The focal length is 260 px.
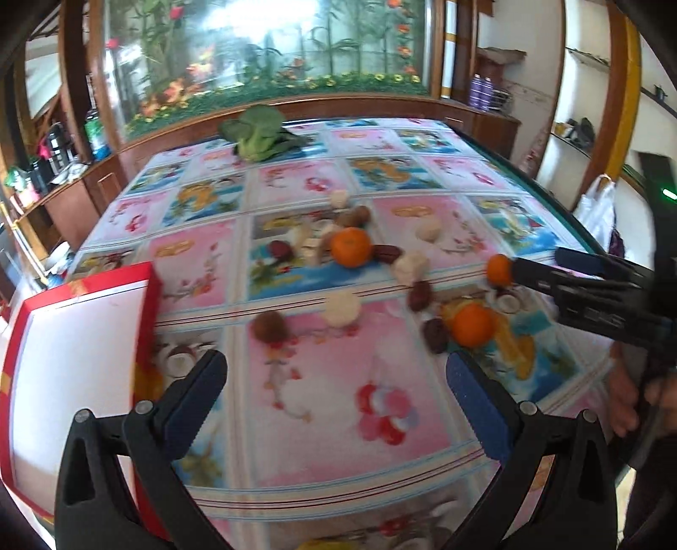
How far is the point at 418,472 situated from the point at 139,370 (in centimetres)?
19.8

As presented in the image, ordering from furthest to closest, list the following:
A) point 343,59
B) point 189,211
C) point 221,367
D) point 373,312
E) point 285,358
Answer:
1. point 343,59
2. point 189,211
3. point 373,312
4. point 285,358
5. point 221,367

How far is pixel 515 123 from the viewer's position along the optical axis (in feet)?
3.656

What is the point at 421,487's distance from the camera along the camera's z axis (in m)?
0.110

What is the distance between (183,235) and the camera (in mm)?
276

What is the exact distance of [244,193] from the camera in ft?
1.095

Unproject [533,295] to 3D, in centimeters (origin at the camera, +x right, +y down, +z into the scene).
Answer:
(19.9, 1.7, 20.6)

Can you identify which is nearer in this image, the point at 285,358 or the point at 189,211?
the point at 285,358

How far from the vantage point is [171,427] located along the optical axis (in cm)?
5.7

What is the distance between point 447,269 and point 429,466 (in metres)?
0.174

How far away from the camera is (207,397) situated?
84 mm

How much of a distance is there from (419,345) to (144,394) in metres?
0.207

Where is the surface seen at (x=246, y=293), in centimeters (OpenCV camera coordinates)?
(-7.7, 1.3, 21.6)

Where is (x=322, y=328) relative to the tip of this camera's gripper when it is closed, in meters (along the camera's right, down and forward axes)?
(-0.010, 0.002, 0.062)

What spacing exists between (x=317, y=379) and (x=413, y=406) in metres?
0.066

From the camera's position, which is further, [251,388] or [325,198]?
[325,198]

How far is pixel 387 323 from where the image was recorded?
0.639 ft

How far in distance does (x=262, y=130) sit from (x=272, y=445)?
1.426 ft

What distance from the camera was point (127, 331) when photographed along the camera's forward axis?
17.8 cm

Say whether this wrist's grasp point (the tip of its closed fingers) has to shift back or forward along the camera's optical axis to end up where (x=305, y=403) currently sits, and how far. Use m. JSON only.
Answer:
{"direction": "forward", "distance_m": 0.023}

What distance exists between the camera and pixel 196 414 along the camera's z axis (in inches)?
2.88

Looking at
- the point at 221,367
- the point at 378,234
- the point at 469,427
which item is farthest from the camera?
the point at 378,234

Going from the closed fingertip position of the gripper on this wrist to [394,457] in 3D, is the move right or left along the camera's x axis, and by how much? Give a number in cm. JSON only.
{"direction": "right", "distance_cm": 3.6}

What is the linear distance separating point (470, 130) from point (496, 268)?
1.419m

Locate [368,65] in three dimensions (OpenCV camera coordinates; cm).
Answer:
(17.4, -112.1, 102.2)

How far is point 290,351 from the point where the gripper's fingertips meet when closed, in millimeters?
61
